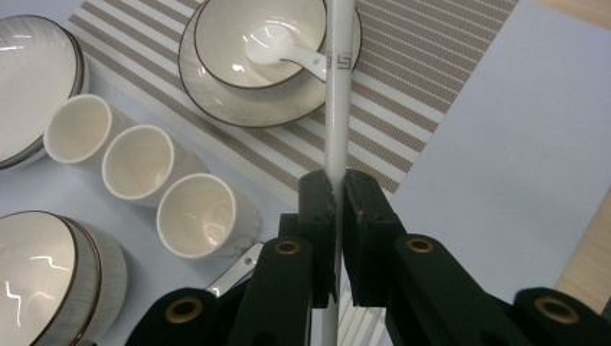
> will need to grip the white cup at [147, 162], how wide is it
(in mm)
64 millimetres.
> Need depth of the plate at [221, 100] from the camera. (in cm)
31 centimetres.
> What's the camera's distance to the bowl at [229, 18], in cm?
29 centimetres.
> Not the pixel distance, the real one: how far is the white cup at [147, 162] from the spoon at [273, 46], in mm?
157 millimetres.
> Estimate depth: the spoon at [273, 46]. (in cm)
29 centimetres.
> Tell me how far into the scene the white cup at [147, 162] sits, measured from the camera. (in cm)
28 centimetres.
